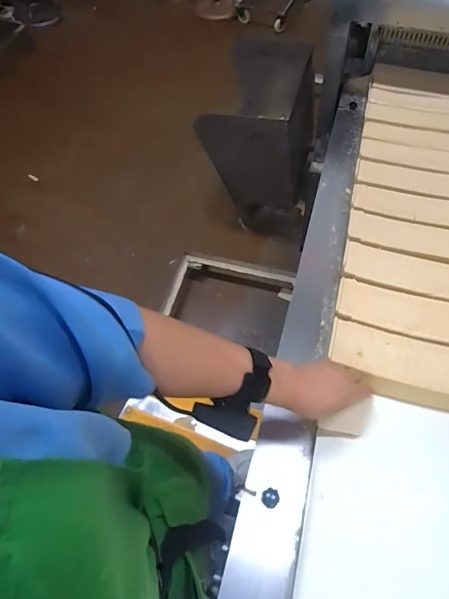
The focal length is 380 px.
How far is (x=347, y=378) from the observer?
495 millimetres

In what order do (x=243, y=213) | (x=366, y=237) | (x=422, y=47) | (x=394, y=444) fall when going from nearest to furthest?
(x=394, y=444)
(x=366, y=237)
(x=422, y=47)
(x=243, y=213)

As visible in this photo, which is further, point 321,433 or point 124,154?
point 124,154

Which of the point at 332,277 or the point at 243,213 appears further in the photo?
the point at 243,213

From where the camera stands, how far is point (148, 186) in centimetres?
204.4

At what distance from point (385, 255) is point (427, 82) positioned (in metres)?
0.681

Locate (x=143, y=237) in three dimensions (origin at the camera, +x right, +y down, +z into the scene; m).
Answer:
(-0.432, -0.352, 2.103)

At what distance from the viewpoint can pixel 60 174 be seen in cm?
203.5

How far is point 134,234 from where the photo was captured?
2.104 m

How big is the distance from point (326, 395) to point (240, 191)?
123.8cm

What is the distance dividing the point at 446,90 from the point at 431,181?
1.419 ft

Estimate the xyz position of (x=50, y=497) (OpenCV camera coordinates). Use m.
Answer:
(-0.086, 0.097, 0.219)

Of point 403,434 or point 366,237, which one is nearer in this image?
point 403,434

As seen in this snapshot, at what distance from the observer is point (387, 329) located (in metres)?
0.569

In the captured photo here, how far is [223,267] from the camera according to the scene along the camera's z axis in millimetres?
1668

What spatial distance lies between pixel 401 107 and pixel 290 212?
0.929 metres

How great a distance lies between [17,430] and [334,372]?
1.194ft

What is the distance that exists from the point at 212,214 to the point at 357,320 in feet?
5.038

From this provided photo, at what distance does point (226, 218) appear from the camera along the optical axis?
76.85 inches

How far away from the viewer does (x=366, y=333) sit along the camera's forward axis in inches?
22.34

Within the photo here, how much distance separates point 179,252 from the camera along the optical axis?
2072mm

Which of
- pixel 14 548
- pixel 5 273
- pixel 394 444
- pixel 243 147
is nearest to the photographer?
pixel 14 548

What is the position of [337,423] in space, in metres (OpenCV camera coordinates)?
(0.159, 0.168, 0.532)
